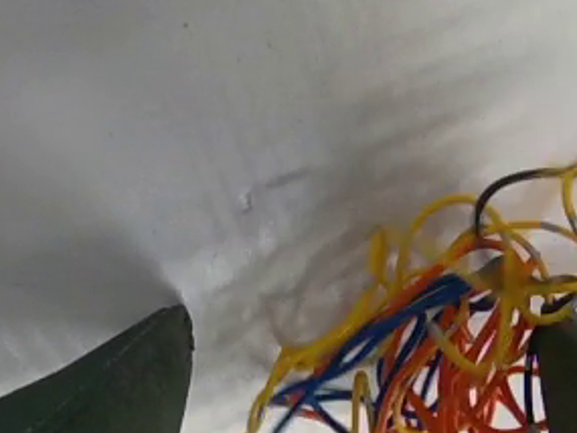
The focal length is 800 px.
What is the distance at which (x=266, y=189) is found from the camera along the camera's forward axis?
0.468 feet

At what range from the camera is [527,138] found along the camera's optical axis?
0.509 ft

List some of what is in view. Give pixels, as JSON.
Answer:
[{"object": "cables", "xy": [470, 383]}]

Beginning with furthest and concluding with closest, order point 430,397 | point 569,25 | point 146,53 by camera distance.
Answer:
point 430,397
point 569,25
point 146,53

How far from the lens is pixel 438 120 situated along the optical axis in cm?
14.6

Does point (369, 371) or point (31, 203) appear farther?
point (369, 371)

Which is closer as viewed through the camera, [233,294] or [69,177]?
[69,177]

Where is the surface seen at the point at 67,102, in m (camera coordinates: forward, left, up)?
(0.123, 0.033, 0.017)

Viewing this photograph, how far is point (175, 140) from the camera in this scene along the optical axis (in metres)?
0.132

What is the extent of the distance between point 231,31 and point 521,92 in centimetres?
5.8

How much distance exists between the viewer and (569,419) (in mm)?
122

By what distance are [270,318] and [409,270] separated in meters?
0.030

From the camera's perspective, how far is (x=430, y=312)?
0.154 metres

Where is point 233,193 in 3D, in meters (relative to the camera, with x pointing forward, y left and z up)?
(0.141, 0.010, 0.004)

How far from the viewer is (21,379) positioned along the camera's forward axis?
0.150 meters

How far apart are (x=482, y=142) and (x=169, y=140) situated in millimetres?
60

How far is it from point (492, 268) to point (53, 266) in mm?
84

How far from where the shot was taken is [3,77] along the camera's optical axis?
0.118 m
